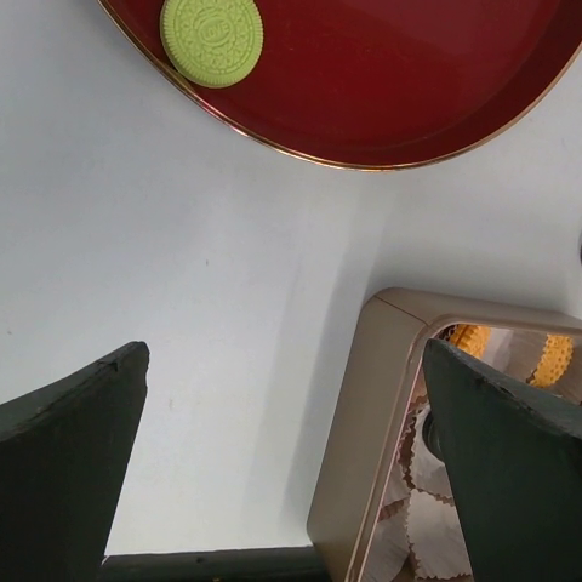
left or right the red plate @ <360, 84>: right
